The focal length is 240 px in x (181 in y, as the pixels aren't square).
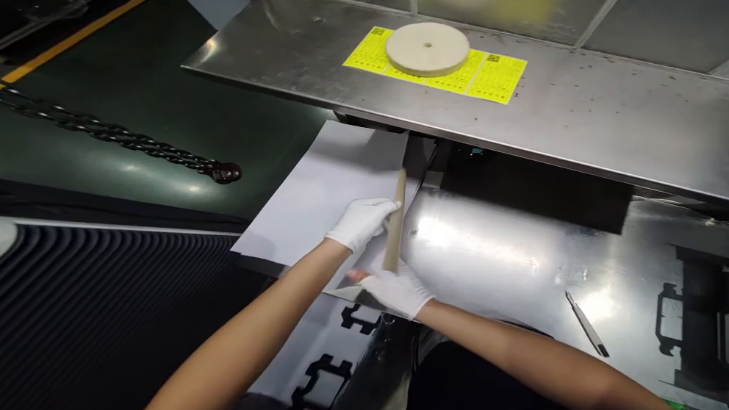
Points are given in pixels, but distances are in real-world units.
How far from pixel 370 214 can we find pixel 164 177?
212.1 cm

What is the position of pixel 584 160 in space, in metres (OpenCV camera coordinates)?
(0.217, -0.058, 0.186)

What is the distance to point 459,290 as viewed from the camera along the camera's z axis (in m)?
0.553

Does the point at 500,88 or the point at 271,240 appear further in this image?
the point at 271,240

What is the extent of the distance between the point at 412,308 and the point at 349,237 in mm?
164

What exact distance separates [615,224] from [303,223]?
81.1 cm

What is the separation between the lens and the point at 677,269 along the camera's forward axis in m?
0.417

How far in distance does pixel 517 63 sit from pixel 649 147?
195 millimetres

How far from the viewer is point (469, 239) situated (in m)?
0.566

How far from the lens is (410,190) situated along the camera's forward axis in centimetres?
58.3

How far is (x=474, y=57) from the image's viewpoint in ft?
0.798

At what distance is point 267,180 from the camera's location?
1778mm

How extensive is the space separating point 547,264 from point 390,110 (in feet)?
1.933

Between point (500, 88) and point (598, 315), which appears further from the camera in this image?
point (598, 315)

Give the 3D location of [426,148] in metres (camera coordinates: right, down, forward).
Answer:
(0.163, -0.202, 0.620)

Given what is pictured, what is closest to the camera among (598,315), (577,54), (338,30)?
(577,54)

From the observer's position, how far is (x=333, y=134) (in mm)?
689

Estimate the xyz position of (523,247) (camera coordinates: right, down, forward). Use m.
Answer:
(0.390, 0.148, 0.531)

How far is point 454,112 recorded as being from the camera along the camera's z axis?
0.234m

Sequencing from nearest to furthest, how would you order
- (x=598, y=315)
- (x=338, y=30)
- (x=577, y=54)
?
(x=577, y=54) → (x=338, y=30) → (x=598, y=315)

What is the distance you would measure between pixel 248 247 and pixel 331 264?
368 mm

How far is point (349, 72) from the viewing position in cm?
28.2
